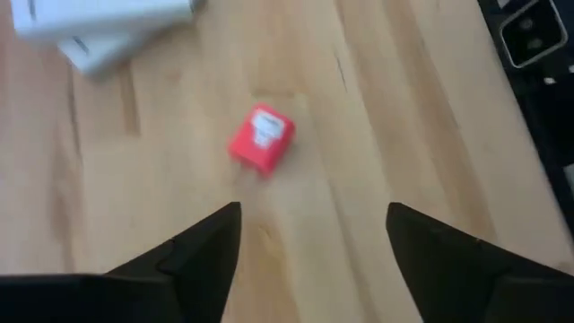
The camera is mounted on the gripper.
By what amount is the point at 491,48 deeper than the point at 318,299? No need to be exact. Around 7 centimetres deeper.
How far apart, point to point, are the point at 318,299 and the point at 216,252? No need to be exact. It comes to 16 centimetres.
What's the distance from my viewpoint to the point at 216,252? No need to be exact. Roughly 8 centimetres.
What's the distance to the point at 105,23 from the camera position? No need to be exact. Looks like 20 centimetres.
Is the point at 137,65 more remote from the camera than the point at 473,283? (Y/N) Y
What distance separates the point at 56,230 from the camera? No need to be exact. About 21 centimetres.
Give an estimate of the distance between the point at 473,283 and the point at 56,230. No need to be exact. My estimate is 25 centimetres.
